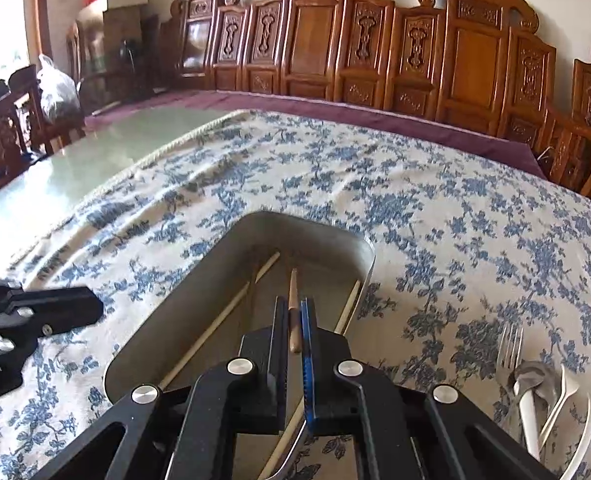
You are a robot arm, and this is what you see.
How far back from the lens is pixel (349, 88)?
1170 mm.

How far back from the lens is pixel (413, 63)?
1006 mm.

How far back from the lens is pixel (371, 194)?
405 mm.

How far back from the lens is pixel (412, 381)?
202 mm.

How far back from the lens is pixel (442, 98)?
1011 mm.

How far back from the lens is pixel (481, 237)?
333 mm.

